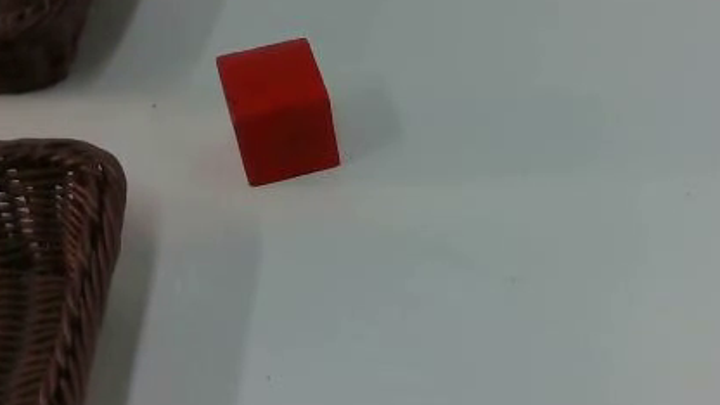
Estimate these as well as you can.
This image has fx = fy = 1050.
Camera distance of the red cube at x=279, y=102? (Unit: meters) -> Somewhere near 0.514m.
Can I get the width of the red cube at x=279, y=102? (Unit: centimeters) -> That'd be about 4.8cm.
